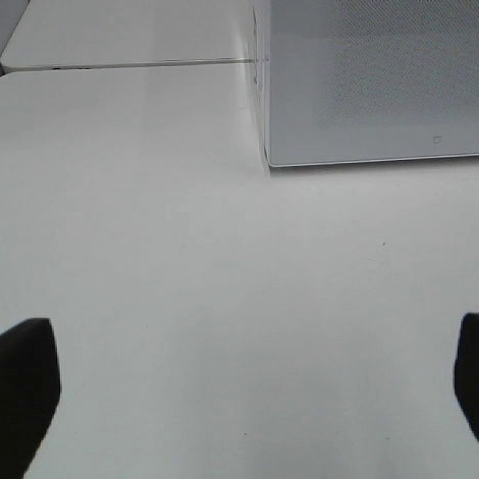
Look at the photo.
**Question:** State the lateral offset of the white microwave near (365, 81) with respect to the gripper tips. (in meters)
**Answer:** 0.100m to the right

**Question:** Determine the axial distance between the fingertips and the white microwave. (in meters)
**Answer:** approx. 0.365m

